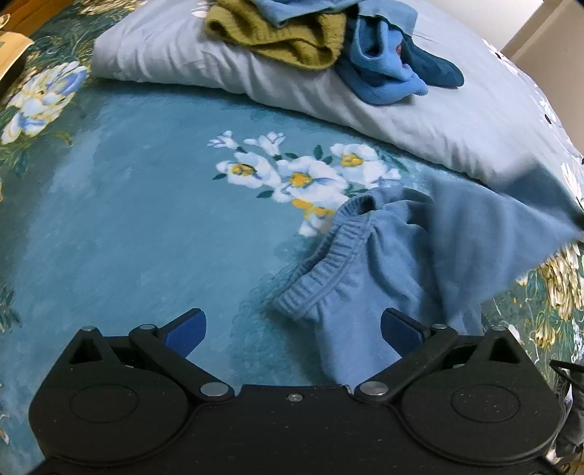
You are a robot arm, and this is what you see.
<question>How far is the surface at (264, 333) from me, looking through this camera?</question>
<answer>9.5 in.</answer>
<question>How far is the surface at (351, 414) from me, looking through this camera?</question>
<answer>2.0 in.</answer>
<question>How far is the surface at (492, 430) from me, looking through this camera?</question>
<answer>1.4 in.</answer>
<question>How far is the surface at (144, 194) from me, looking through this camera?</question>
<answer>10.2 in.</answer>
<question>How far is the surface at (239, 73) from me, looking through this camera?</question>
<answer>11.3 in.</answer>
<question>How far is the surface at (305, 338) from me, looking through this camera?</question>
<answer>9.8 in.</answer>
